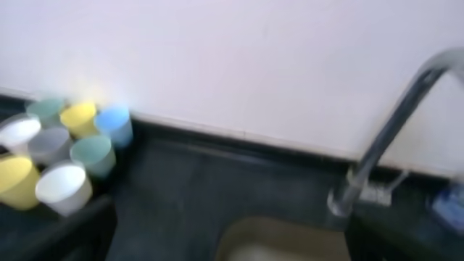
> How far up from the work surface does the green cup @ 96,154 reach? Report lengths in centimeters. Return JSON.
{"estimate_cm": 8.4}
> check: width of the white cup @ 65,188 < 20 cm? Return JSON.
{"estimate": true}
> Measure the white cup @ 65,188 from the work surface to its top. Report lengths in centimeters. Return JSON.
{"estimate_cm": 8.7}
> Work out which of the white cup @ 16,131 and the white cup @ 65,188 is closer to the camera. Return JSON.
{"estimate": "white cup @ 65,188"}
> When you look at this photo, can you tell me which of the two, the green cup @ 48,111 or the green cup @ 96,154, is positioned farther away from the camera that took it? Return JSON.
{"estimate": "green cup @ 48,111"}
